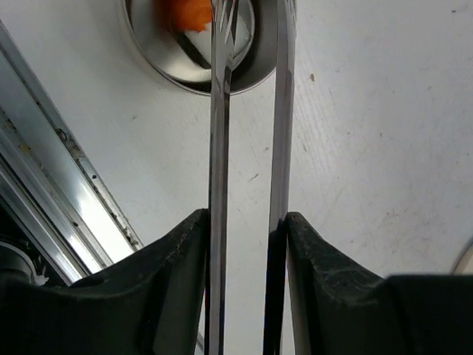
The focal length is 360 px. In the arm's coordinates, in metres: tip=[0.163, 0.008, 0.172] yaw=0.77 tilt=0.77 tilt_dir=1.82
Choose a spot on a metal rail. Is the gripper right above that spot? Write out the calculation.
Metal rail: at (60, 154)
Going straight down, the gripper lands at: (167, 151)
Offset right in the image ≈ -0.082 m
Offset up in the image ≈ 0.003 m
Image right, in the arm's axes = (cos(yaw), sin(yaw)) = (cos(0.77), sin(0.77)) = (0.718, 0.696)
Image up, in the arm's axes = (-sin(yaw), cos(yaw)) = (-0.696, 0.718)
Move = offset right × image right + offset up × image up = -0.082 × (0.718, 0.696) + 0.003 × (-0.696, 0.718) = (-0.061, -0.055) m
New position = tip + move = (0.163, 0.008) + (-0.061, -0.055) = (0.102, -0.047) m
Distance to move = √((-0.061)² + (-0.055)²) = 0.082 m
Lined up (within 0.02 m)? 0.082 ≥ 0.02, so no
